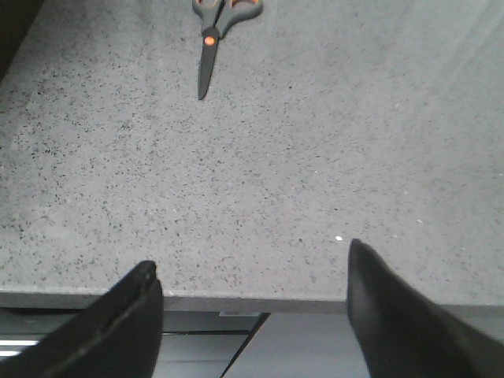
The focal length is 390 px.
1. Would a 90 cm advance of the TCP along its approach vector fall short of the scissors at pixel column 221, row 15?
No.
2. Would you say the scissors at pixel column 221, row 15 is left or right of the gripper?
Left.
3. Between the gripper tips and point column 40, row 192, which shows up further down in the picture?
The gripper tips.
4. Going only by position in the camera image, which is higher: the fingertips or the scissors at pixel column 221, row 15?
The scissors at pixel column 221, row 15.
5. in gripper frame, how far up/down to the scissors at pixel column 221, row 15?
9.0 cm up.
